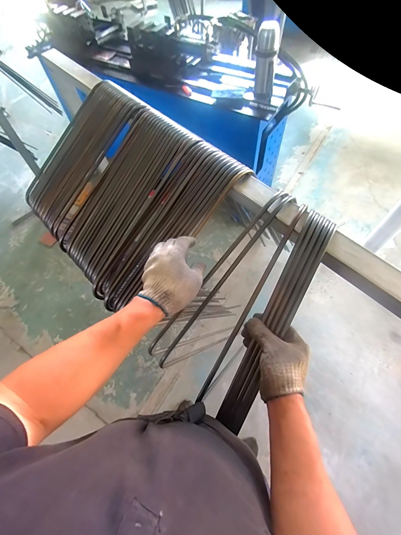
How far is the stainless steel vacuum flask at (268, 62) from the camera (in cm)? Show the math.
Edges: (272, 19), (260, 102)
Real span ~ 38.2 cm
Span in pixels = sqrt((272 - 260)**2 + (102 - 19)**2) = 84 px
Focal length ~ 260 px
Distance = focal length * real span / span in pixels = 260 * 38.2 / 84 = 118.2 cm
